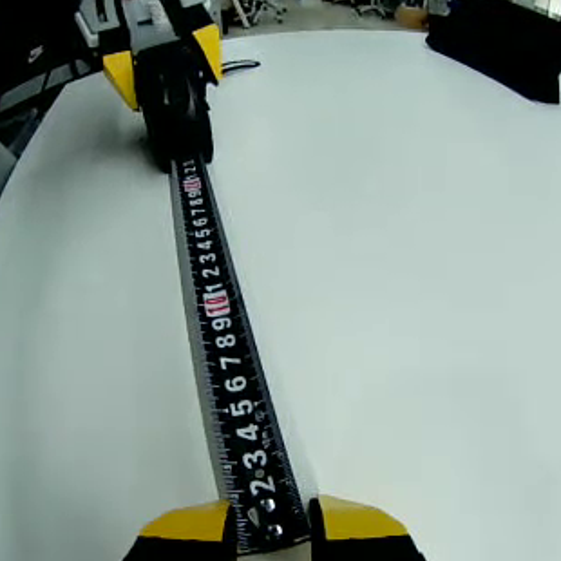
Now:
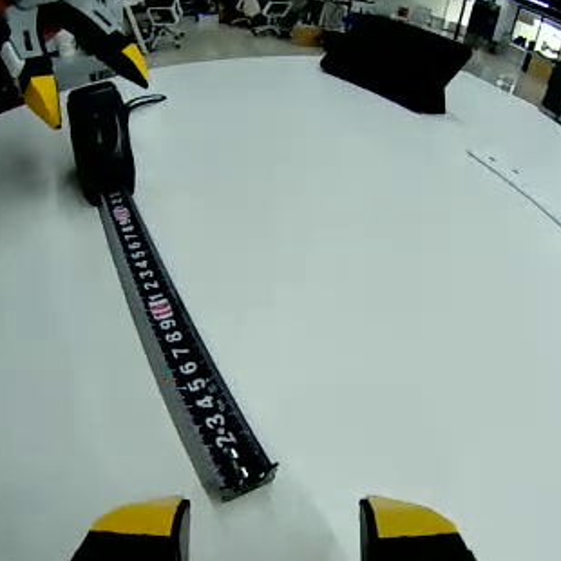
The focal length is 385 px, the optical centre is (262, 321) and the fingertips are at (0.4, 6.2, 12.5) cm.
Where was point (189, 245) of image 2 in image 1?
[261, 220]
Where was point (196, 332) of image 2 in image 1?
[252, 338]
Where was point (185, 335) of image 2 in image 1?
[239, 341]
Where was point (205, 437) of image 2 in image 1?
[230, 451]
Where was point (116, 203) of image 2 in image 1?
[189, 172]
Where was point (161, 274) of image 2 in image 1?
[225, 258]
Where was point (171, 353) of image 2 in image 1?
[218, 361]
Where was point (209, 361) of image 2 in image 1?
[260, 375]
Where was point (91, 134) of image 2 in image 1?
[159, 96]
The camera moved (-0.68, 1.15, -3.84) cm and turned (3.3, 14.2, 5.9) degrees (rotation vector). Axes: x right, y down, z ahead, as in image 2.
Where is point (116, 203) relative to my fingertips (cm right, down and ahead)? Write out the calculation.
Match in image 1: (189, 172)
Lens distortion: too large to triangulate
Depth by eye ≈ 25.6 cm
Right of the camera ≈ -10.6 cm
Down from the camera ≈ -8.6 cm
From the fingertips = (right, down, depth) − fingertips = (-10.6, -8.6, 25.6) − (0.4, 6.2, 12.5) = (-11.0, -14.8, 13.1) cm
Would the fingertips close on that exact spot? no
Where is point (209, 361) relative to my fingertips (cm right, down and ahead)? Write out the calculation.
Match in image 1: (260, 375)
Lens distortion: small
With the camera's turn undone = (260, 375) rotated by (-3.3, -14.2, -5.9) degrees = (169, 405)
Shift in y = 405 − 361 = 44 px
Pixels from centre = 405 − 321 = 84 px
Depth = (focal length × move down − pixels from centre × move ahead) ÷ shift = (385 × 1.15 − 84 × (-3.84)) ÷ 44 = (442.75 − (-322.56)) ÷ 44 = 765.31 ÷ 44 = 17.4 cm
Right of the camera = (x − centre x) × depth ÷ focal length = (209 − 262) × 17.4 ÷ 385 = -2.4 cm
Down from the camera = (y − centre y) × depth ÷ focal length = (361 − 321) × 17.4 ÷ 385 = 1.8 cm
From the fingertips = (right, down, depth) − fingertips = (-2.4, 1.8, 17.4) − (0.4, 6.2, 12.5) = (-2.8, -4.4, 4.9) cm
Would the fingertips close on that exact spot? no
